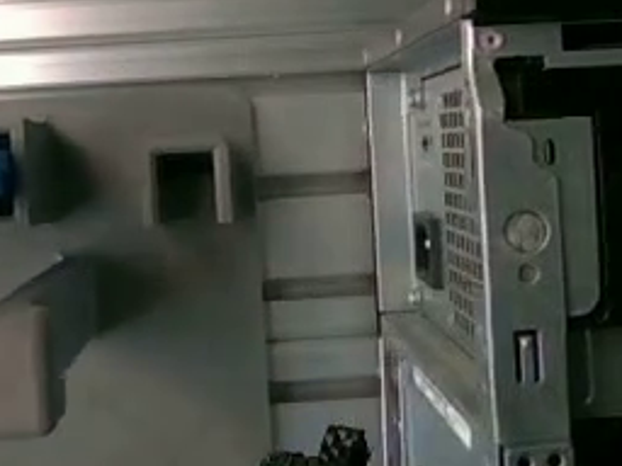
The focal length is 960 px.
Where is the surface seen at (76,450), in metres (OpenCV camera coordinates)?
(-0.089, 0.082, 0.371)

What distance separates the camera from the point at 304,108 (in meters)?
0.371

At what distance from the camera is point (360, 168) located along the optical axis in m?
0.375

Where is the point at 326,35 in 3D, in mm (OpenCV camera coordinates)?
(6, -77, 369)

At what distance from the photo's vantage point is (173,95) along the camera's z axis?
1.191 feet

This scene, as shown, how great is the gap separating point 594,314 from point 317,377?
0.181 m

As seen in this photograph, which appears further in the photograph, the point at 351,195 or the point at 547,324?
the point at 351,195

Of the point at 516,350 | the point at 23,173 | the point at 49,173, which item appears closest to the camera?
the point at 516,350

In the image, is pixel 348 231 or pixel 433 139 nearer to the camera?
pixel 433 139

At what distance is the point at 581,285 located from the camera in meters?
0.213

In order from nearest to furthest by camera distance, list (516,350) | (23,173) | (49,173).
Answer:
(516,350) → (23,173) → (49,173)

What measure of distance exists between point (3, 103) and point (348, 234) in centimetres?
14.2

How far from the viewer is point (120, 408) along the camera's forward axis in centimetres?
37.1

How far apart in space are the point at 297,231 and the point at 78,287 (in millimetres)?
87

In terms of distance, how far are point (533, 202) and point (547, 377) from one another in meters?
0.037

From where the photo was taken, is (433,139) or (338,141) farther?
(338,141)

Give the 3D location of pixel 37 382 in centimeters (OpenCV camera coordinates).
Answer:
(-6.5, 3.5, 22.9)

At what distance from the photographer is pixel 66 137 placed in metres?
0.361

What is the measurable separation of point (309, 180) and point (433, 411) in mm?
122

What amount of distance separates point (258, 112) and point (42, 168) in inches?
3.33

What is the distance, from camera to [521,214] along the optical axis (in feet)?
0.684

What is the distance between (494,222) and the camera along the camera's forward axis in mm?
208

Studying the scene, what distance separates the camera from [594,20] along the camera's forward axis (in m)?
0.209
